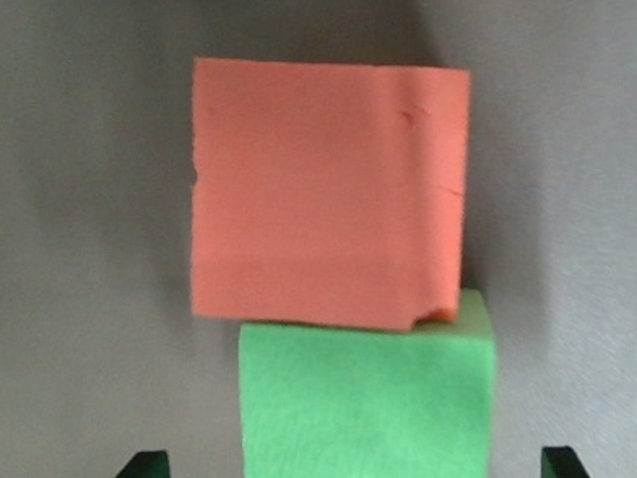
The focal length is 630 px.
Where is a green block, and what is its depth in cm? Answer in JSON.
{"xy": [364, 452], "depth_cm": 14.7}
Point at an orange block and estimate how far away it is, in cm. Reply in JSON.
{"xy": [325, 192], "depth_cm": 14.0}
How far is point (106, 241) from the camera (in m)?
0.209
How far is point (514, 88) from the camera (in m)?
0.191
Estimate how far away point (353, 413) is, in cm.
14.7
